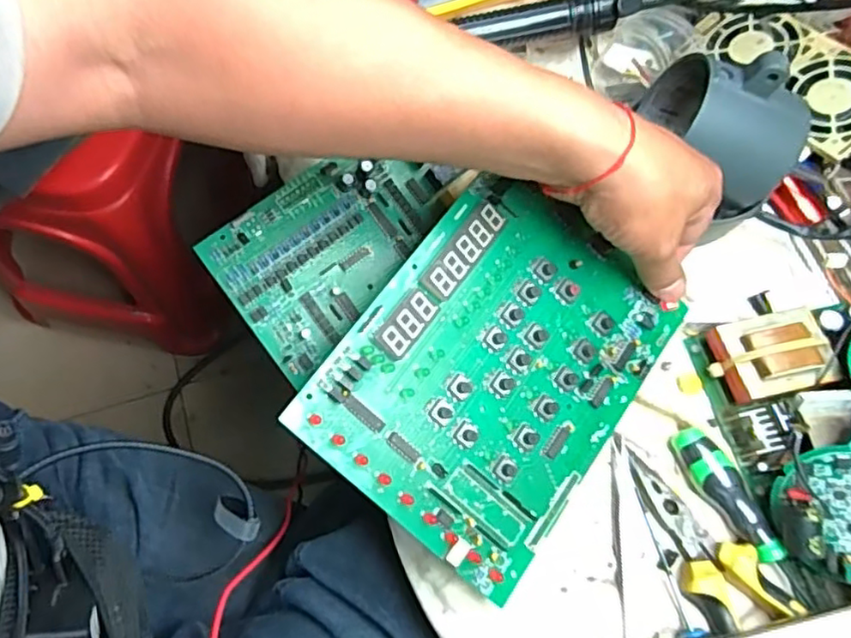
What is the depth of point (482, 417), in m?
0.351
